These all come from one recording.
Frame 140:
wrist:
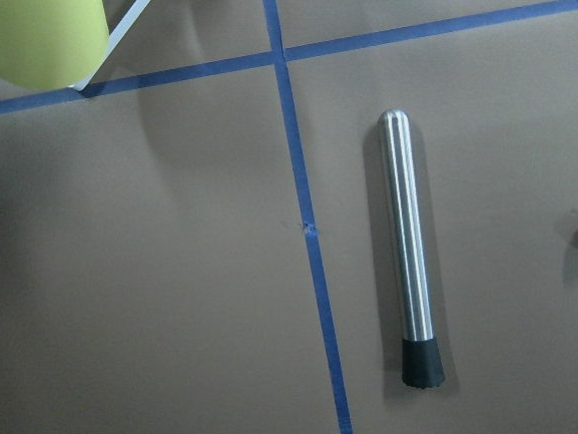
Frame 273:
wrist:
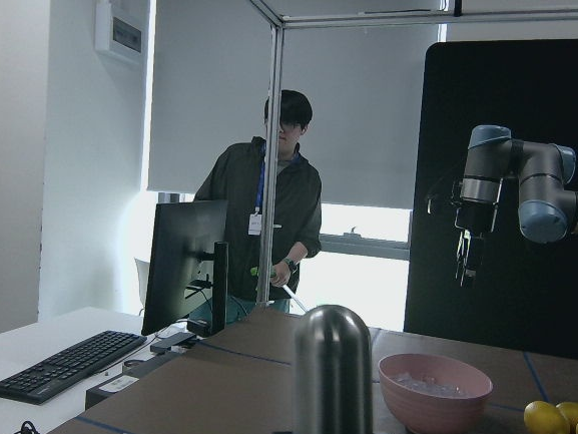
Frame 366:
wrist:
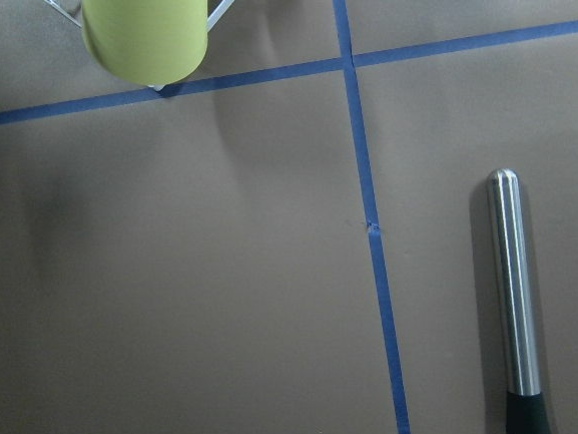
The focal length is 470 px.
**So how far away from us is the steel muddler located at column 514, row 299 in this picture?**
35.8 centimeters.

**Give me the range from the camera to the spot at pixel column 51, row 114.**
The spot at pixel column 51, row 114 sits about 38.1 centimeters away.

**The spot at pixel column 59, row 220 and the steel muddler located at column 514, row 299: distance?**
36.8 centimeters or so.

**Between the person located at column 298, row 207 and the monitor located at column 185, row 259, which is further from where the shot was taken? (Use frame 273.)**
It would be the person.

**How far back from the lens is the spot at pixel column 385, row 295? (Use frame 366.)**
Approximately 37.5 centimeters.

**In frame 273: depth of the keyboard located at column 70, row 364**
The keyboard located at column 70, row 364 sits about 121.1 centimeters away.

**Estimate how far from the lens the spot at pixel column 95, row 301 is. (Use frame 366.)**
38.5 centimeters, roughly.

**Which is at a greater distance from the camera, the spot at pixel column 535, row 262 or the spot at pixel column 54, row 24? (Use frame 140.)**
The spot at pixel column 535, row 262.

